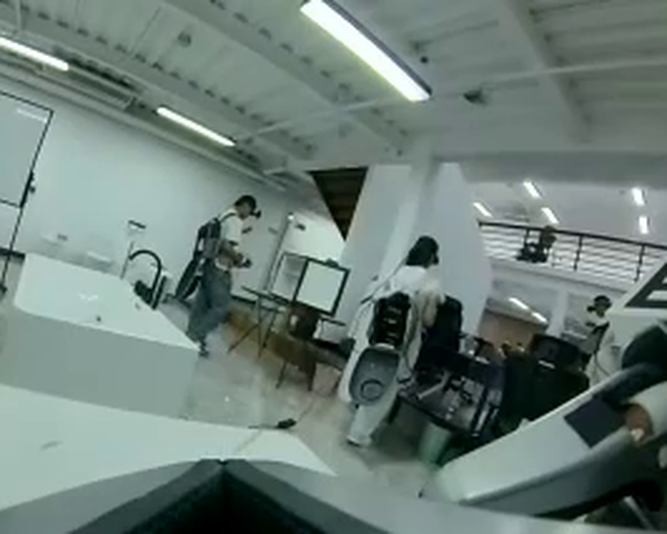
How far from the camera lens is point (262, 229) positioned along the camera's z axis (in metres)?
5.377

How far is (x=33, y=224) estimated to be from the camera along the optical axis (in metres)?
4.075

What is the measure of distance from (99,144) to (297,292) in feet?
11.393

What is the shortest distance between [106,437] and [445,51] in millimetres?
3562

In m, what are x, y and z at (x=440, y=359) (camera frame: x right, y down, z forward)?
(0.970, 0.816, 3.441)

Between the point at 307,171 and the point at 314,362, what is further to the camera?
the point at 307,171

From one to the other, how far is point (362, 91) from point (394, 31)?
3.691ft

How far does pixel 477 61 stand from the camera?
303.5 centimetres

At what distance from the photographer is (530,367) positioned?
264.1 cm

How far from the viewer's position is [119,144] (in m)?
4.590

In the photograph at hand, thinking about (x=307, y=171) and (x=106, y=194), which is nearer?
(x=106, y=194)

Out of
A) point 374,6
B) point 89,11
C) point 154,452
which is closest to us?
point 154,452

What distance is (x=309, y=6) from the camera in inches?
93.19

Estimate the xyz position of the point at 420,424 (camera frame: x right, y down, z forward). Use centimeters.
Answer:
(98.6, 168.3, 404.1)

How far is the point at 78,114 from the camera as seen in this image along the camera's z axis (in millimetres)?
4197

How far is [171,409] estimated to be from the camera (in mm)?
1568

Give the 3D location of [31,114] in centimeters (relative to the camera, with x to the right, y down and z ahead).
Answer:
(-266.5, -147.9, 261.3)

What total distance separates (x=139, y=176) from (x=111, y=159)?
0.470 m

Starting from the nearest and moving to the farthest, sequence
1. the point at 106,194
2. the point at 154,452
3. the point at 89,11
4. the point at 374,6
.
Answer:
the point at 154,452
the point at 374,6
the point at 89,11
the point at 106,194

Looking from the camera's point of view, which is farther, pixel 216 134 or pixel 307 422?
pixel 216 134

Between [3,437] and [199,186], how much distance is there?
551.5 centimetres

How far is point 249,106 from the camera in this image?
503.0 centimetres

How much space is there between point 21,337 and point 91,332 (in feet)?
0.921
